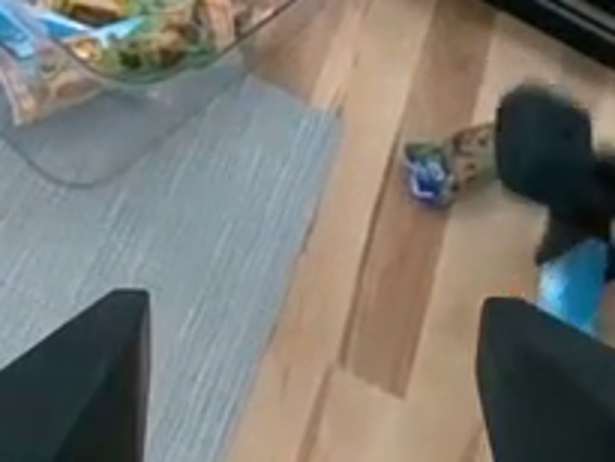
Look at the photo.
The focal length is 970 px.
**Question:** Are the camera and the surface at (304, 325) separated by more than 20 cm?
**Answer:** Yes

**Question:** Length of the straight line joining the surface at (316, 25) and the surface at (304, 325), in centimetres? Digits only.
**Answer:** 20.3

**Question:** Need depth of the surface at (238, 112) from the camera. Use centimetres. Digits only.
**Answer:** 54.3

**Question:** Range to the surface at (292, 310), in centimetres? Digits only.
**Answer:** 49.7

